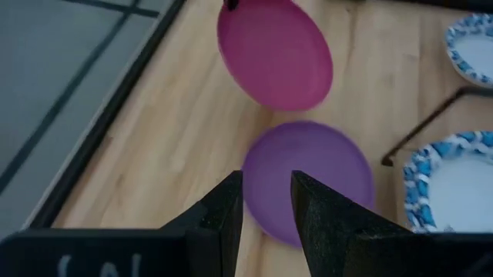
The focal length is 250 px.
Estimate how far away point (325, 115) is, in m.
0.446
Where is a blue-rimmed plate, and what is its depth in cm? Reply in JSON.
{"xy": [470, 34], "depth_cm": 49.4}
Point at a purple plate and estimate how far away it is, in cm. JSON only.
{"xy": [302, 145], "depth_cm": 41.3}
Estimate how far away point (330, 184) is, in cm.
38.5
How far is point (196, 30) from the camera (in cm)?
55.3
